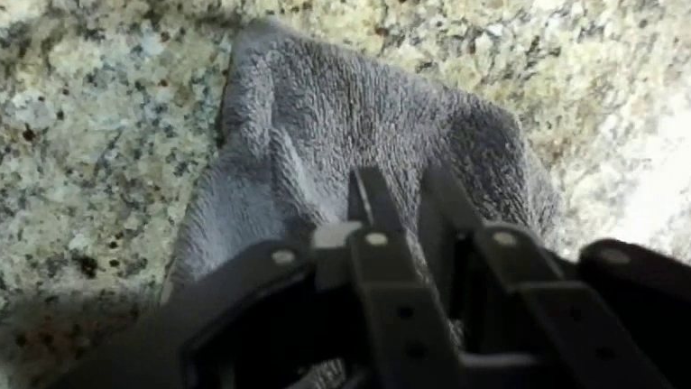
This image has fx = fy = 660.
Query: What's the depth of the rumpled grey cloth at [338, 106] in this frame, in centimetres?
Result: 27.5
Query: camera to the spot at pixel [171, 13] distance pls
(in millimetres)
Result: 270
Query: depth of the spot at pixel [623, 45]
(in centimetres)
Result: 34.2
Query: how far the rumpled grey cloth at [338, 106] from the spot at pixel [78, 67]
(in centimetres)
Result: 11.1
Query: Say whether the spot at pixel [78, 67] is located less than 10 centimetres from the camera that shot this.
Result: no
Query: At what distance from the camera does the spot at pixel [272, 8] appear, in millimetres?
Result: 283
